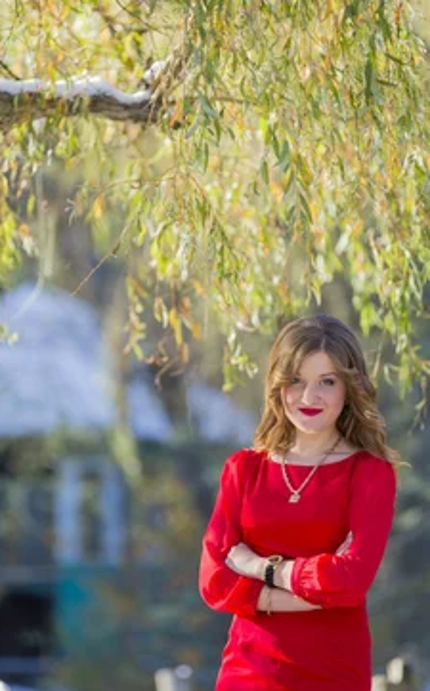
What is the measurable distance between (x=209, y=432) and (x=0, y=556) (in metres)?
7.88

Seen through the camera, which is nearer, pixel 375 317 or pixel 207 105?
pixel 207 105

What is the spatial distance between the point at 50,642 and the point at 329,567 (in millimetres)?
26420

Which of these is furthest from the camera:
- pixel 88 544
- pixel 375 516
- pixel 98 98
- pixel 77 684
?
pixel 88 544

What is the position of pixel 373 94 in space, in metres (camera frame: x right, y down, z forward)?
(0.39, -0.62, 7.52)

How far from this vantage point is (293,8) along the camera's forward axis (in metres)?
7.54

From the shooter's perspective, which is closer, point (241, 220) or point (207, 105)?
point (207, 105)

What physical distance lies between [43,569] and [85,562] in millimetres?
514

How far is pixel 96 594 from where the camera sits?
25623 millimetres

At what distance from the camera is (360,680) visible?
6.81m

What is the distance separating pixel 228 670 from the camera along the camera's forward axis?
6.89 m

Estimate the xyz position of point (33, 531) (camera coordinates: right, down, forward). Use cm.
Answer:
(-205, 210, 3430)

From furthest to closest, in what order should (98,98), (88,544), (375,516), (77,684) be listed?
1. (88,544)
2. (77,684)
3. (98,98)
4. (375,516)

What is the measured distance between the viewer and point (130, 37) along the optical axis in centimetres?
1006

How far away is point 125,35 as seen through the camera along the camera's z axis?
10.1 meters

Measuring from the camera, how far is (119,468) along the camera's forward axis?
110 feet

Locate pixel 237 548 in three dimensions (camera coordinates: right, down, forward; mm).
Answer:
(52, 461, 6905)

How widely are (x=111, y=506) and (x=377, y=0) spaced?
91.9 feet

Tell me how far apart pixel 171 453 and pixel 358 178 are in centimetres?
1926

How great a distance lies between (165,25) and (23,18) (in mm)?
1044

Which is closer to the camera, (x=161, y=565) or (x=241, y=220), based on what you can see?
(x=241, y=220)

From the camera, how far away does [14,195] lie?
1082 centimetres

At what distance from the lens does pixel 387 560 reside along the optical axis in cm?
2477
